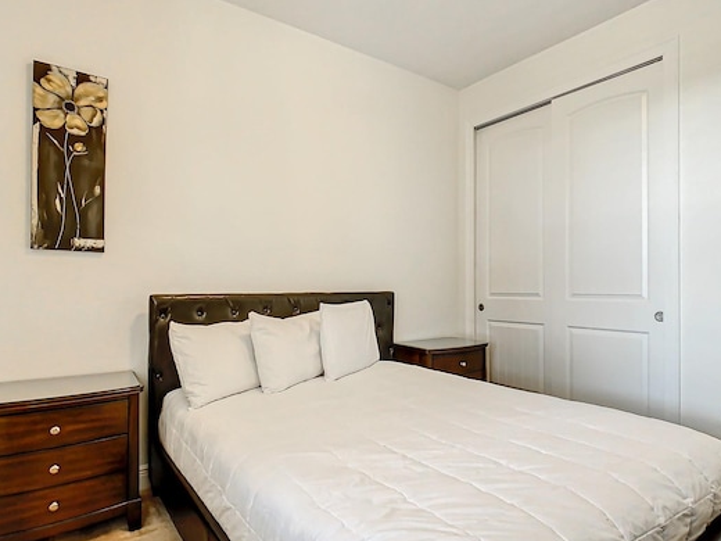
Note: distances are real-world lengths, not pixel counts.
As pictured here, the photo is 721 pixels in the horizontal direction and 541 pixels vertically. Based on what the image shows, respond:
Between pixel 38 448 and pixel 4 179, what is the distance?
1189 mm

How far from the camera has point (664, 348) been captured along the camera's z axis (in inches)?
100

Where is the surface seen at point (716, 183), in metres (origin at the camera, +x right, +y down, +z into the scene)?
(1.89, -0.46, 2.36)

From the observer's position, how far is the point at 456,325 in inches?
151

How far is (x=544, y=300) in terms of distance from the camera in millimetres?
3243

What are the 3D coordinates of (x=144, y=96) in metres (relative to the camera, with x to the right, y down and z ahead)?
(-1.14, -0.92, 2.45)

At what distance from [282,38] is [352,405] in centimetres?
234

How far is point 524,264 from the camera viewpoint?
340cm

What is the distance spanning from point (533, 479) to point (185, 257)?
81.9 inches

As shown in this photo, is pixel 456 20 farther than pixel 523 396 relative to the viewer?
Yes

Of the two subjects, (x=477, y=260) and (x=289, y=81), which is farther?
(x=477, y=260)

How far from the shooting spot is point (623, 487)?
1092 mm

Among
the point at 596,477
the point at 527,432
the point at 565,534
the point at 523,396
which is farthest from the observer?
the point at 523,396

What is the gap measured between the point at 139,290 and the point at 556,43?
123 inches

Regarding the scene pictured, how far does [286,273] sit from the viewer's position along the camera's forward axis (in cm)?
290

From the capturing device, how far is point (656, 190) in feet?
8.60

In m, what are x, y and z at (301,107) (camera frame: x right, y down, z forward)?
(-0.38, -1.06, 3.00)

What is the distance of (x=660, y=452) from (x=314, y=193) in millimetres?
2369

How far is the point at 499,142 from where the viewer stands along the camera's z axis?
11.9 feet

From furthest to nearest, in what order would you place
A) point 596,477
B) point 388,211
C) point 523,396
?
point 388,211 → point 523,396 → point 596,477

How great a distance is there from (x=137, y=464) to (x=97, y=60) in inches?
77.1

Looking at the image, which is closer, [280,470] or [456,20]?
[280,470]

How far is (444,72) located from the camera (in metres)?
3.60
